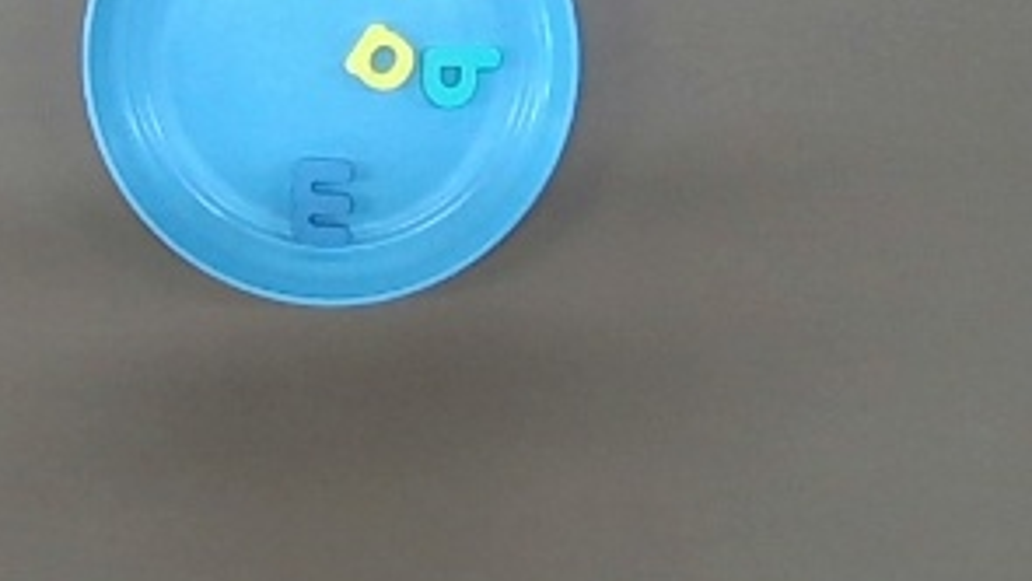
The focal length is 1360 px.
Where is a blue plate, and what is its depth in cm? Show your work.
Position in the image: (327, 36)
Edge pixels: (85, 57), (575, 57)
Apparent size = 575 - 85 = 490 px
True size ≈ 19.6 cm
Distance from the camera = focal length × true size / apparent size = 1360 × 19.6 / 490 = 54.4 cm
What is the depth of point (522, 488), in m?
0.587
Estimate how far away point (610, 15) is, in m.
0.557
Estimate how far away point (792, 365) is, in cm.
57.5
